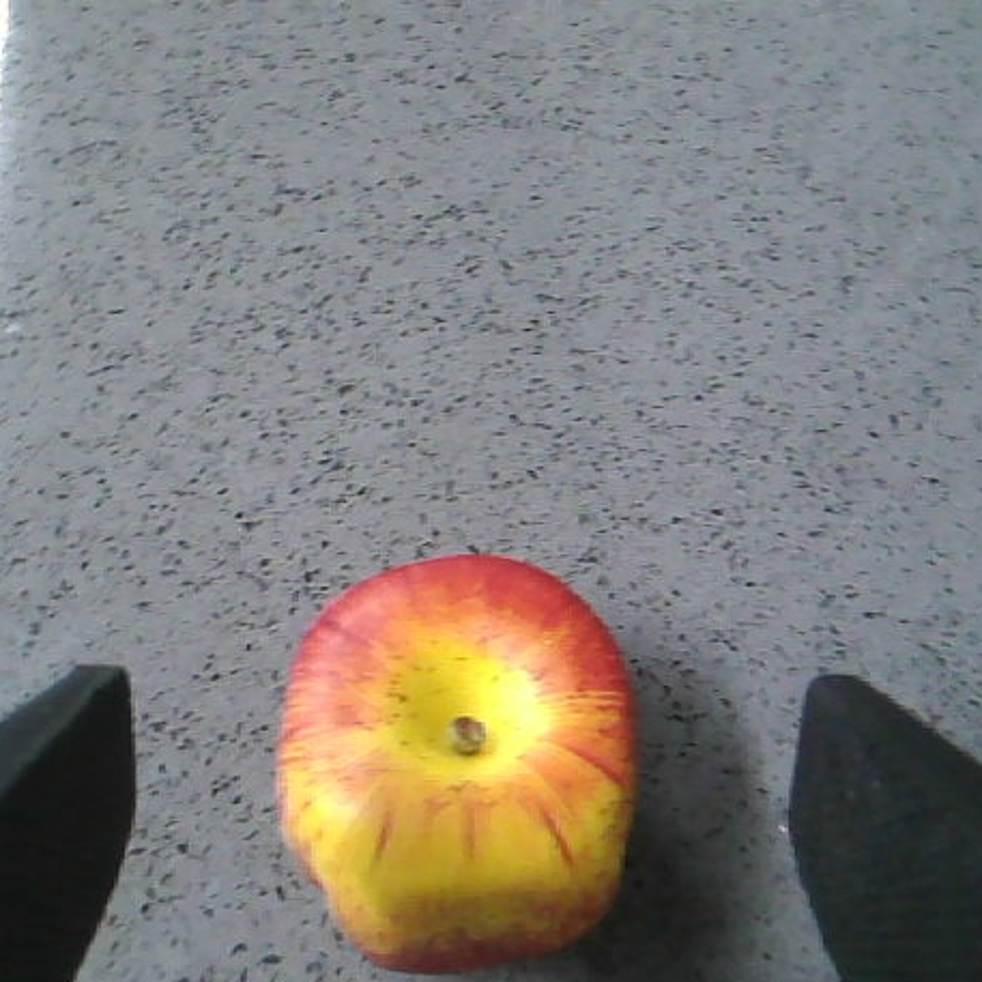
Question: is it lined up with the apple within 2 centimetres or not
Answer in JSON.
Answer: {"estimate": false}

